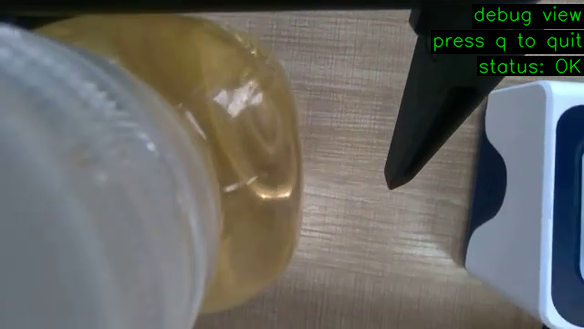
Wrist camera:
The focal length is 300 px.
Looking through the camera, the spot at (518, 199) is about 13.2 cm away.
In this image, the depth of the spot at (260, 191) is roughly 17.6 cm.
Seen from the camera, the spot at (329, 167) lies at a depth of 19.4 cm.
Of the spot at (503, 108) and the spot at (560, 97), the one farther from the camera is the spot at (503, 108).
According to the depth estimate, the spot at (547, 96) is 12.4 cm from the camera.
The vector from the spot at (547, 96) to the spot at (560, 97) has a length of 0.4 cm.
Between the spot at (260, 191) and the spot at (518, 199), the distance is 12.8 cm.
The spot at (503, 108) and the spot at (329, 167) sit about 9.9 cm from each other.
